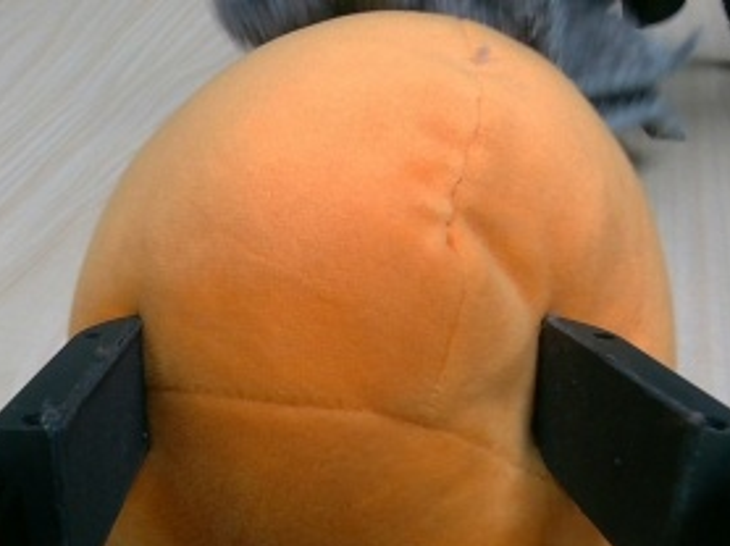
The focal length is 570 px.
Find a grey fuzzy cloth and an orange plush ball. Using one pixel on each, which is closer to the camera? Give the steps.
Grey fuzzy cloth: at (592, 40), depth ≈ 17.5 cm
Orange plush ball: at (379, 203), depth ≈ 8.0 cm
Compare the depths: 8.0 < 17.5
Closer to the camera: orange plush ball
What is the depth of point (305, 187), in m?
0.08
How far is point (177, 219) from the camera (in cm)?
8.7
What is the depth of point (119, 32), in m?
0.31
